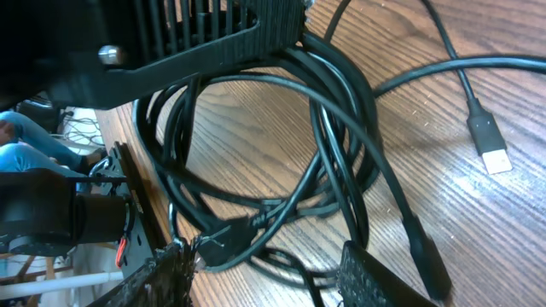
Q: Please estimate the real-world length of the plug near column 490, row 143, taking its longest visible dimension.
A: 4.9 centimeters
